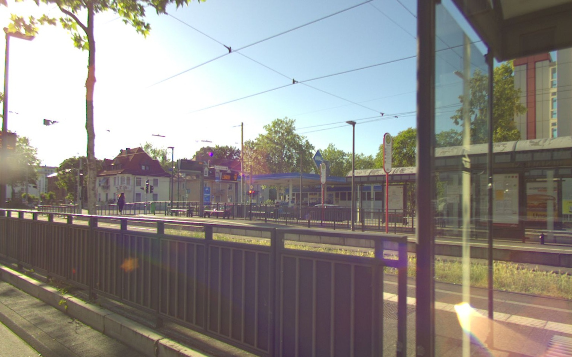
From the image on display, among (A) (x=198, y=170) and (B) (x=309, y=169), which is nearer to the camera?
(A) (x=198, y=170)

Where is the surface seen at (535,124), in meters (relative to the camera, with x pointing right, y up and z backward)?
(27.69, 5.82, -42.76)

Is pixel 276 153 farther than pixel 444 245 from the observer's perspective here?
Yes

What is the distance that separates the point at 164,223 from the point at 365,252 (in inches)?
514

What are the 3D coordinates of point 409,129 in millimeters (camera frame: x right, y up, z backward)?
(13531, 5173, -41809)

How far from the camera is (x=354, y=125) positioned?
639 inches

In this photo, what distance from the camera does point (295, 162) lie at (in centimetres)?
7143

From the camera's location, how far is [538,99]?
140ft

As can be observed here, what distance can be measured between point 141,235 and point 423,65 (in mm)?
17157

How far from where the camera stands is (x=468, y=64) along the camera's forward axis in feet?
8.13

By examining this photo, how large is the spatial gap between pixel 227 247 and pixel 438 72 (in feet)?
35.9

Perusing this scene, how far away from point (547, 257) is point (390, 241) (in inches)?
159

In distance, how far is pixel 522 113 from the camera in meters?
39.2

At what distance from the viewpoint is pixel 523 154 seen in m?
10.8

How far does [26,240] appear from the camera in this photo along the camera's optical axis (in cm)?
564

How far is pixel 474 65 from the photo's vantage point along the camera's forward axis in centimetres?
249

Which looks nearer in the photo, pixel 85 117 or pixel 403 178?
pixel 85 117

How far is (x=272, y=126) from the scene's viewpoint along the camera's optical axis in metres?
73.1

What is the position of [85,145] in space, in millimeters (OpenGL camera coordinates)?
(-2832, 448, -5216)

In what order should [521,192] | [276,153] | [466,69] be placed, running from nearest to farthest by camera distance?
[466,69] < [521,192] < [276,153]

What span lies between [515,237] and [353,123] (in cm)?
722

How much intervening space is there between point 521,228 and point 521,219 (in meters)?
0.31

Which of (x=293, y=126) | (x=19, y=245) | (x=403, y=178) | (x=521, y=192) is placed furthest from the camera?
(x=293, y=126)
